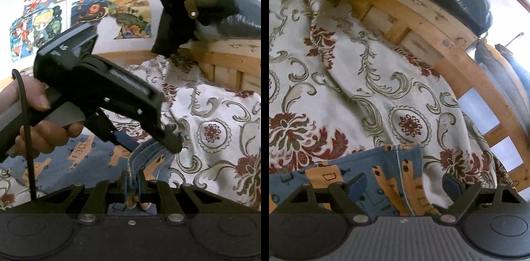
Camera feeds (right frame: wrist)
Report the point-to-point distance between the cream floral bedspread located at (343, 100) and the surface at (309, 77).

8.3 cm.

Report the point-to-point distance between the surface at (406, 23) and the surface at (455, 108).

31.7 cm.

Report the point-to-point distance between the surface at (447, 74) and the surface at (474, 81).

8.4 cm.

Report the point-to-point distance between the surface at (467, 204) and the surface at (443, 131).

22.8 cm.

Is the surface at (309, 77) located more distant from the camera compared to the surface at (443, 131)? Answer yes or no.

No.

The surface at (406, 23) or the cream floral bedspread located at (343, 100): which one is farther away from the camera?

The surface at (406, 23).

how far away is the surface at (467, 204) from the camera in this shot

6.3 cm.

